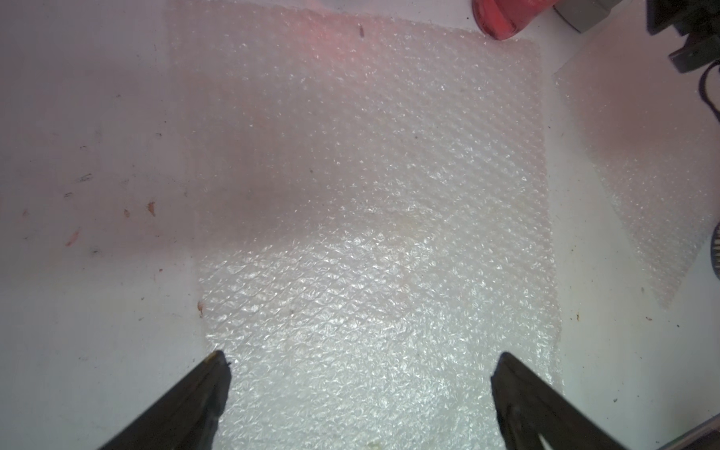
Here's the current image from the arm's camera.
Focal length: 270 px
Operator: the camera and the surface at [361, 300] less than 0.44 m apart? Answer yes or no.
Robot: Yes.
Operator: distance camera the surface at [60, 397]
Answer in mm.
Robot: 144 mm.
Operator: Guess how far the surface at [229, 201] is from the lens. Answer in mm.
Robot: 169 mm.
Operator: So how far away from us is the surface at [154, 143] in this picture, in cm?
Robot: 15.5 cm.
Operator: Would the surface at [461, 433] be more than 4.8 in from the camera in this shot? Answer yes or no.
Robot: Yes.
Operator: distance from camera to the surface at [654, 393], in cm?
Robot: 33.1 cm.
